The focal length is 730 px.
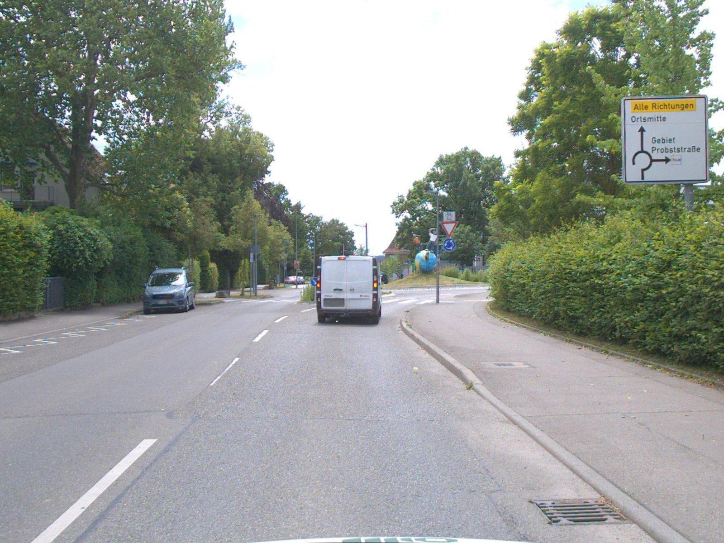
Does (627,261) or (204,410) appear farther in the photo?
(627,261)

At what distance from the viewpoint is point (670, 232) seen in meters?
11.1

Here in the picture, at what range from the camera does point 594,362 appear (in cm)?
1156

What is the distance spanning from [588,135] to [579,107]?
82cm

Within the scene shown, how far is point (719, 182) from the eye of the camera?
1621 centimetres

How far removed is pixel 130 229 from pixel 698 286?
2857 centimetres

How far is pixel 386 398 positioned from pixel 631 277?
550 cm

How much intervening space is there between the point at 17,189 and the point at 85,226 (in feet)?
54.6

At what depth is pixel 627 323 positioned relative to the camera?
12796mm

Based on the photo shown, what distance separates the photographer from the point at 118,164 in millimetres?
40394

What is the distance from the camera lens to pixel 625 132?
13228mm

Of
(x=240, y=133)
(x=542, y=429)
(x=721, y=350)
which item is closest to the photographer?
(x=542, y=429)

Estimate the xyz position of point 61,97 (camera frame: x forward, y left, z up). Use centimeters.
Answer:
(3685, 1516, 835)

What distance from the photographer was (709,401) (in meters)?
8.13

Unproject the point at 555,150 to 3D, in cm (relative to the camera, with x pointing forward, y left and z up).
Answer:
(2324, -615, 368)

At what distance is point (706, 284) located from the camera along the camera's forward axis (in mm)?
10076

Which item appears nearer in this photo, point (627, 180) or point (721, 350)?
point (721, 350)

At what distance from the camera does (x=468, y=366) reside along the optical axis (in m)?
11.1

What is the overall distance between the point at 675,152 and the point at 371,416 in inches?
333

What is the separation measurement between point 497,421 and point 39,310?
2015 cm

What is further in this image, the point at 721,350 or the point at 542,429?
the point at 721,350

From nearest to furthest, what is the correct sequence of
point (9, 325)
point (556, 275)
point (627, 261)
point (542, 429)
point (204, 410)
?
point (542, 429), point (204, 410), point (627, 261), point (556, 275), point (9, 325)

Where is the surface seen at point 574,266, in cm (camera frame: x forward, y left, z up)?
(1512, -440, 10)
